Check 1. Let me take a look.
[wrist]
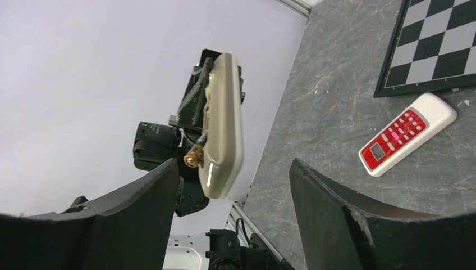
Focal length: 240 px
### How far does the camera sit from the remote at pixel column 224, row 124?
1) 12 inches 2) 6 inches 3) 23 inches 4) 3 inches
2)

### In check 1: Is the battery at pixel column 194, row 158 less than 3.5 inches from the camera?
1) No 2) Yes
1)

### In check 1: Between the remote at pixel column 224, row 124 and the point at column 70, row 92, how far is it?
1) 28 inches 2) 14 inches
1)

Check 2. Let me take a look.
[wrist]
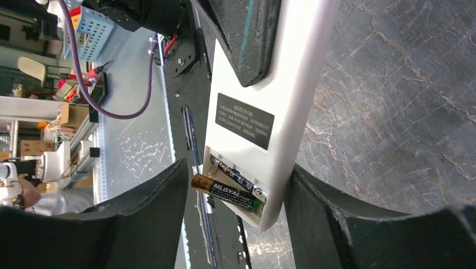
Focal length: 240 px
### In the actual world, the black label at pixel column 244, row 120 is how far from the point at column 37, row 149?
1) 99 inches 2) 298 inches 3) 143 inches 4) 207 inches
3)

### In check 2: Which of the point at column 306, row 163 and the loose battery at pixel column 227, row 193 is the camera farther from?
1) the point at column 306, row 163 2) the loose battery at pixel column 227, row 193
1)

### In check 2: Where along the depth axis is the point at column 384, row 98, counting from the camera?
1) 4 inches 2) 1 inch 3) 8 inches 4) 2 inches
3)

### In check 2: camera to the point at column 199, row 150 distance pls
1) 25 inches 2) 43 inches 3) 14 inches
3)

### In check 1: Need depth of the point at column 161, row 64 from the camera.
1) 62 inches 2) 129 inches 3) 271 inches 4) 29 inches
4)

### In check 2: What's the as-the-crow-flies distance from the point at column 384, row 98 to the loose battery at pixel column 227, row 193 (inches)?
6 inches

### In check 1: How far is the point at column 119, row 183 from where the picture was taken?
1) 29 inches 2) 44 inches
1)

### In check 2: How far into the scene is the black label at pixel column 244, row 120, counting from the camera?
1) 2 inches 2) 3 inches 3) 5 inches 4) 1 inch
3)

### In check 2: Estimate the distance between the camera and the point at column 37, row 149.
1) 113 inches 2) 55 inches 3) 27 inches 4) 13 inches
1)

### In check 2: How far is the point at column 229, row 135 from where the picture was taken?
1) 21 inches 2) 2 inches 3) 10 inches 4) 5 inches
4)

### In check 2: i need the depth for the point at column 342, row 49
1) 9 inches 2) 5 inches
1)

